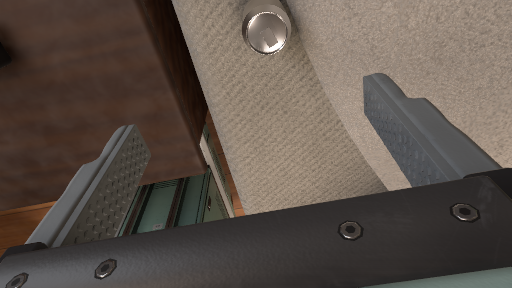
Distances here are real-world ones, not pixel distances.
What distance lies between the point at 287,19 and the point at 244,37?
0.06 m

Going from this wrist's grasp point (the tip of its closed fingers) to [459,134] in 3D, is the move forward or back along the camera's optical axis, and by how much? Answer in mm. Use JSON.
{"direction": "back", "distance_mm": 59}

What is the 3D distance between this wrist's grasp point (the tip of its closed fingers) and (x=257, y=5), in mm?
292

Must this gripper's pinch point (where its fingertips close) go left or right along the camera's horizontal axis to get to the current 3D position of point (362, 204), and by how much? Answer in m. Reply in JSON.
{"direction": "right", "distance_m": 0.025}

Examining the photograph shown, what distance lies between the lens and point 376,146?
21.09 inches

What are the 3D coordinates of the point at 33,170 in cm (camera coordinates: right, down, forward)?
(-45.3, 5.4, 62.4)

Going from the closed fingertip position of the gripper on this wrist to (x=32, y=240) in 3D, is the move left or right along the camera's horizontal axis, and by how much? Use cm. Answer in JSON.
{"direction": "left", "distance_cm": 6.6}

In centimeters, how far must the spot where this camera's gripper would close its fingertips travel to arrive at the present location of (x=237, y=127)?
44.9

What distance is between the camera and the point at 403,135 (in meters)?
0.10

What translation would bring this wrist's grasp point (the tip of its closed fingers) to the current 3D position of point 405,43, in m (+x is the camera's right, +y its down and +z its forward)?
(0.207, -0.124, 0.266)

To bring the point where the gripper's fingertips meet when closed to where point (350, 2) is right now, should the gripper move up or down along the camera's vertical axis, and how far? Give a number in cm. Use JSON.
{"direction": "up", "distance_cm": 17.0}

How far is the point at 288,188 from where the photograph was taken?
0.69 m

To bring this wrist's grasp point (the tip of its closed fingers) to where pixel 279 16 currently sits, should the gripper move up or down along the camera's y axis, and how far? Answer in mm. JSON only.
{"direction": "up", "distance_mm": 146}

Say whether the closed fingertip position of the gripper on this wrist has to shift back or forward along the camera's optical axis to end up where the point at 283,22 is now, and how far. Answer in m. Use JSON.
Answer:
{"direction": "forward", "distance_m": 0.238}

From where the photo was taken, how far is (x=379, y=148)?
1.762 feet

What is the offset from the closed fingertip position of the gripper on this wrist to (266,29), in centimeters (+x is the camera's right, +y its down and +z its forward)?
(1.7, -13.4, 24.1)

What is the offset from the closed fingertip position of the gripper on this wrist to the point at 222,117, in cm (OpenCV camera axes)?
(-6.1, -3.8, 44.0)

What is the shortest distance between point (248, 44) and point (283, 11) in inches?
2.39

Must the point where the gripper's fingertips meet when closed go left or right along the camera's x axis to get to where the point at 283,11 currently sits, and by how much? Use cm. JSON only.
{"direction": "right", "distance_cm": 3.9}

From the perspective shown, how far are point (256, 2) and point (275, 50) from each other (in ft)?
0.23
